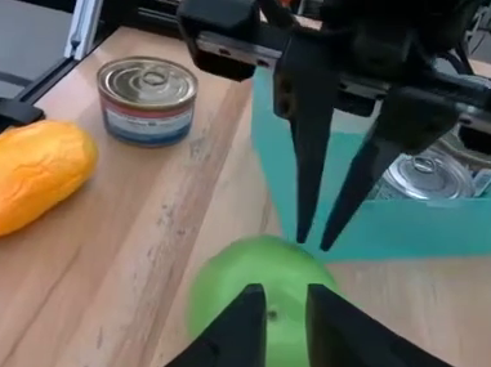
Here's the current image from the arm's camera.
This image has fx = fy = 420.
To shrink the gap between the yellow-orange oblong fruit at x=18, y=171 and the green apple, which way in the picture should the yellow-orange oblong fruit at x=18, y=171 be slid, left or right?
Right.

A sideways reach starts at the yellow-orange oblong fruit at x=18, y=171 and ends at the green apple. Which image direction is that, left or right?
Right.

